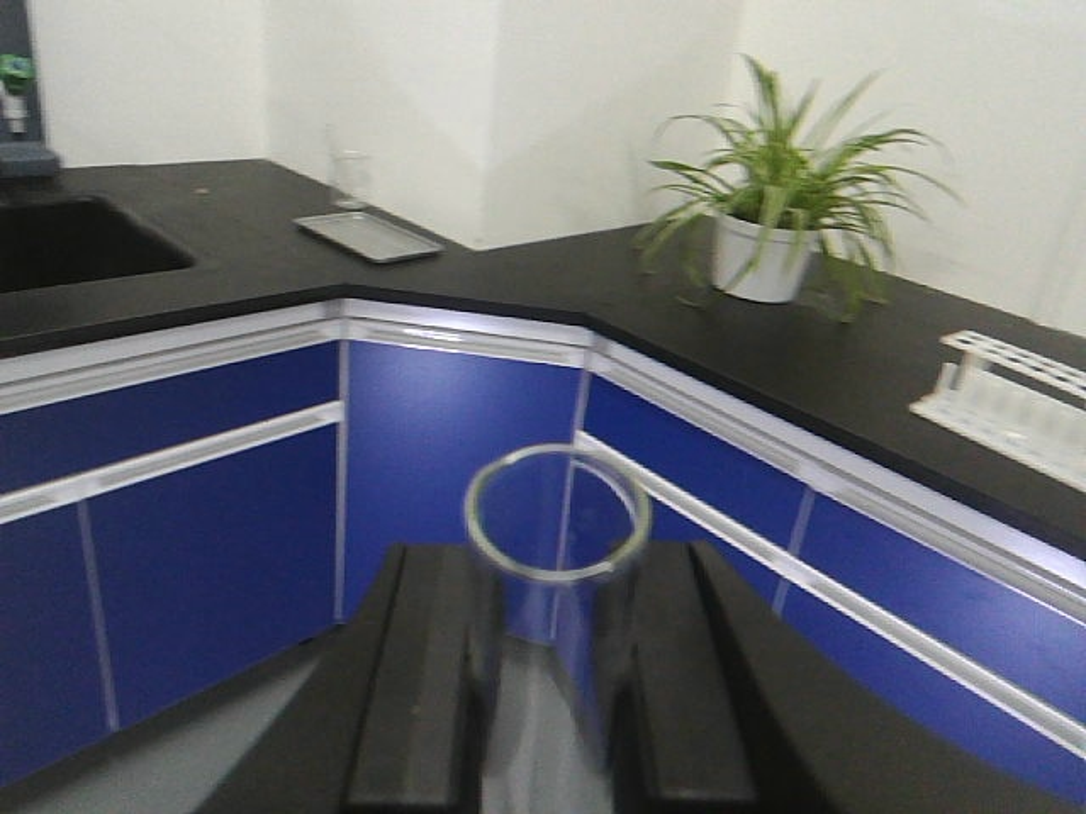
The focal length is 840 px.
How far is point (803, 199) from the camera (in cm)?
130.9
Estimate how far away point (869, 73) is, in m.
1.596
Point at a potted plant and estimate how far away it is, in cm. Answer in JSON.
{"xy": [786, 194], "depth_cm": 125.0}
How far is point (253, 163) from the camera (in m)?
1.805
